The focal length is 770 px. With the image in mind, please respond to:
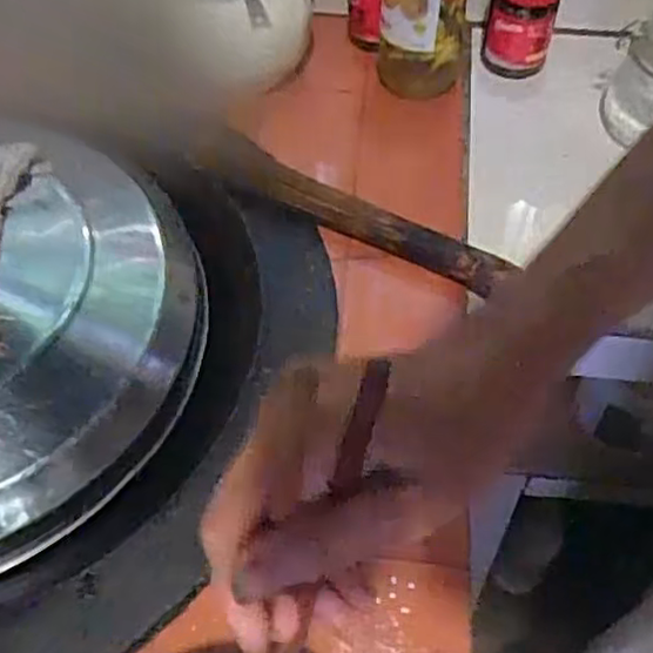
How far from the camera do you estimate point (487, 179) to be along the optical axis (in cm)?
89.1

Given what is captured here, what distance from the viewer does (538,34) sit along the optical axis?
0.78 meters

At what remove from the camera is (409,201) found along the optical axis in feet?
2.60

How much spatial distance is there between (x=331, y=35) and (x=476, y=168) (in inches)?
8.39

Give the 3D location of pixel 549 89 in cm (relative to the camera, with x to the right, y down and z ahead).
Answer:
(23.0, -24.2, 80.5)

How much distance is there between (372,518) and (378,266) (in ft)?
1.40

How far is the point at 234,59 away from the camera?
776mm

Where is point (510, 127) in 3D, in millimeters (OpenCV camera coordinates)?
(199, -213, 841)

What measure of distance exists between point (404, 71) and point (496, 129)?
0.14m

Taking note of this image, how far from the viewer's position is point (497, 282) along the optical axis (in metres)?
0.63

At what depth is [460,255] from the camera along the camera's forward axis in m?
0.62

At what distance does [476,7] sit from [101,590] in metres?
0.71

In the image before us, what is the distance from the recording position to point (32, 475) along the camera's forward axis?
524 millimetres

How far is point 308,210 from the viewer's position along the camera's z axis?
0.66m

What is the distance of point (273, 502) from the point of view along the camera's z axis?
0.771 ft

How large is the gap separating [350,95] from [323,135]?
7.0 cm

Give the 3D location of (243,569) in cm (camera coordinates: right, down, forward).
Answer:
(-2.5, 7.4, 23.1)
